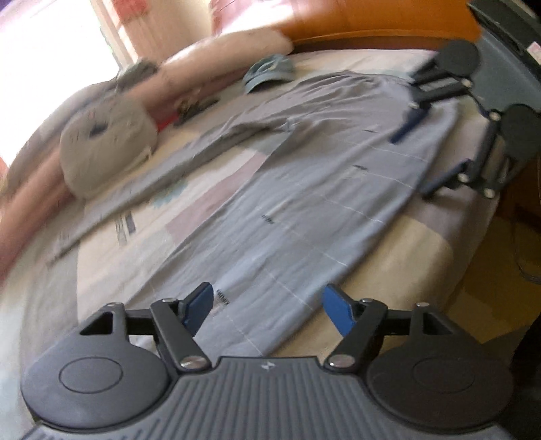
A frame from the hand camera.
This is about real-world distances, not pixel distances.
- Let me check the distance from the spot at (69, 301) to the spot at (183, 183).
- Measured in 3D, the distance from the spot at (69, 301) to the spot at (183, 183) is 0.267 m.
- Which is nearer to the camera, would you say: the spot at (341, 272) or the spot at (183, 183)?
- The nearer to the camera, of the spot at (341, 272) and the spot at (183, 183), is the spot at (341, 272).
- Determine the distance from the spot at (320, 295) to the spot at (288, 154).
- The vector from the spot at (320, 295) to the spot at (288, 154) has a length of 0.204 m.
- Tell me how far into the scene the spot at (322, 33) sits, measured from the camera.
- The spot at (322, 33) has a depth from the camera of 0.823 m.
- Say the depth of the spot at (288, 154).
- From where the picture was taken, the spot at (288, 154) is about 0.320 m away.
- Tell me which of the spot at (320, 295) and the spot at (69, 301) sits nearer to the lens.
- The spot at (320, 295) and the spot at (69, 301) differ in depth, and the closer of them is the spot at (320, 295).
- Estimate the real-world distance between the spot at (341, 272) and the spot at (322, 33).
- From the spot at (341, 272) to the spot at (322, 33) it is 1.096 m.
